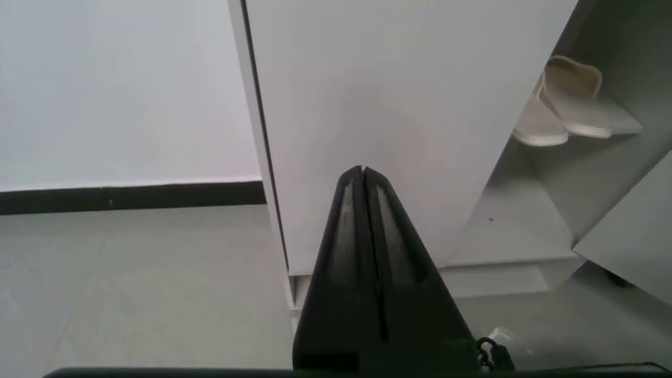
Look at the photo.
[request] Depth estimate for the floor at [137, 284], please. In cm, please. No need to be exact.
[reply] 68
[request] Need depth of the point at [508, 95] from the camera. In cm, please. No need to be exact.
[reply] 31
[request] What's the camera's distance to the point at [302, 105] in cm? No need to be exact.
[reply] 30
